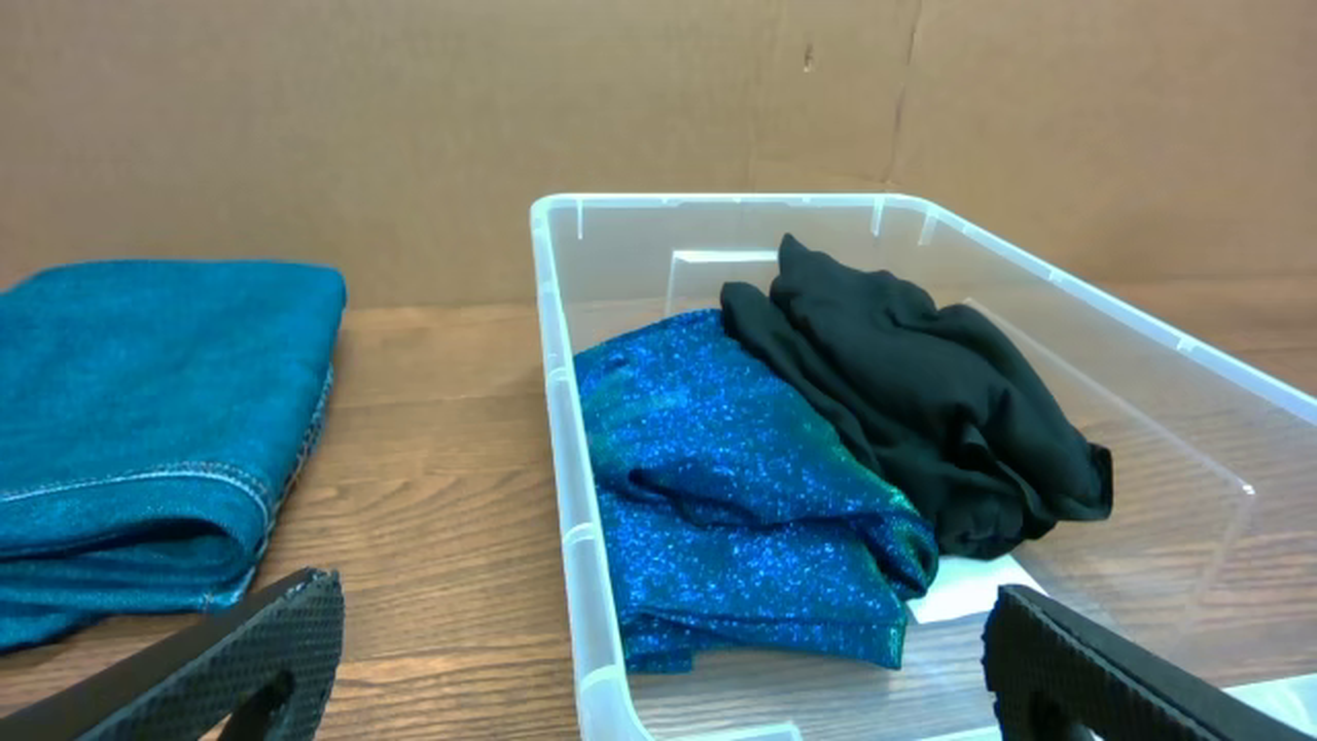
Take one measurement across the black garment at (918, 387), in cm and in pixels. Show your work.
Physical size ≈ 22.2 cm
Endpoints: (781, 247), (1053, 525)
Size in pixels = √((1053 − 781)² + (525 − 247)²) = 389 px
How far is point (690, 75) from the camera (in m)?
0.552
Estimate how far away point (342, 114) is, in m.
0.509
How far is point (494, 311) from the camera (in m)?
0.587
